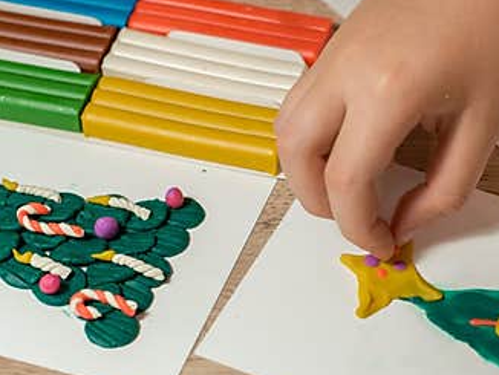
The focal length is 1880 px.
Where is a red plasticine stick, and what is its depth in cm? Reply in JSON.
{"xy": [231, 22], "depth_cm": 56.5}
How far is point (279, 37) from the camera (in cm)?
56.2
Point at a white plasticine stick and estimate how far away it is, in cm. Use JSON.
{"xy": [190, 81], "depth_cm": 55.3}
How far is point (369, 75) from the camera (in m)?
0.510
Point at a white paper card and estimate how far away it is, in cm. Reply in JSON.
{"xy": [441, 366], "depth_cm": 50.7}
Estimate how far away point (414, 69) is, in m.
0.508
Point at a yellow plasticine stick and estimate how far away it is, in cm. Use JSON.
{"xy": [181, 138], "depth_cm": 54.2}
